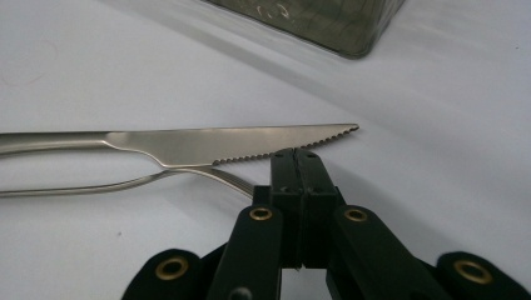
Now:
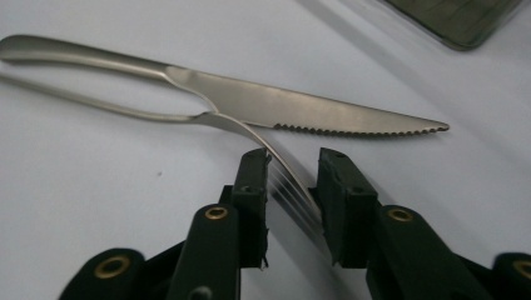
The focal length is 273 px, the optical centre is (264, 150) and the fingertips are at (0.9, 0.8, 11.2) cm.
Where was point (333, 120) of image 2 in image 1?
[263, 144]
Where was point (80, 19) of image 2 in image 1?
[17, 109]
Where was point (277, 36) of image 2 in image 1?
[201, 82]
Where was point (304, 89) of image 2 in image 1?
[234, 123]
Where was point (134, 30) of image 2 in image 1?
[71, 108]
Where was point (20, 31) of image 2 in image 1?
out of view
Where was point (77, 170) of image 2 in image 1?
[37, 253]
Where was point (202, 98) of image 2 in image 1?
[144, 154]
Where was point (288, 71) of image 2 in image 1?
[217, 111]
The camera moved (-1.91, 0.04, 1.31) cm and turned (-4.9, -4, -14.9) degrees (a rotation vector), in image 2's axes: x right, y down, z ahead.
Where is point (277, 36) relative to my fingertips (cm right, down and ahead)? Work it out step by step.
In image 1: (201, 82)
Lens distortion: small
With the camera's turn undone = (201, 82) rotated by (4.9, 4, 14.9) degrees = (242, 46)
Disparity in x = 242 − 277 = -35 px
Pixels from centre = 242 − 264 = -22 px
Depth = (focal length × move right − pixels from centre × move ahead) / disparity = (273 × (-1.91) − (-22) × 1.31) / (-35) = (-521.43 − (-28.82)) / (-35) = -492.61 / (-35) = 14.1 cm
Right of the camera = (x − centre x) × depth / focal length = (277 − 264) × 14.1 / 273 = 0.7 cm
Down from the camera = (y − centre y) × depth / focal length = (36 − 150) × 14.1 / 273 = -5.9 cm
Offset = (right, down, depth) − fingertips = (0.7, -5.9, 14.1) − (0.9, 0.8, 11.2) = (-0.2, -6.7, 2.9) cm
Is that point where the fingertips would close? no
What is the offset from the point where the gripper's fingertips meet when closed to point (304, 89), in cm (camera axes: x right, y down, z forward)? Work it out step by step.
In image 1: (234, 123)
Lens distortion: small
With the camera's turn undone = (234, 123) rotated by (4.9, 4, 14.9) degrees = (264, 95)
Disparity in x = 264 − 304 = -40 px
Pixels from centre = 264 − 264 = 0 px
Depth = (focal length × move right − pixels from centre × move ahead) / disparity = (273 × (-1.91) − 0 × 1.31) / (-40) = (-521.43 − 0) / (-40) = -521.43 / (-40) = 13.0 cm
Right of the camera = (x − centre x) × depth / focal length = (304 − 264) × 13.0 / 273 = 1.9 cm
Down from the camera = (y − centre y) × depth / focal length = (89 − 150) × 13.0 / 273 = -2.9 cm
Offset = (right, down, depth) − fingertips = (1.9, -2.9, 13.0) − (0.9, 0.8, 11.2) = (1.0, -3.7, 1.8) cm
Is that point where the fingertips would close? no
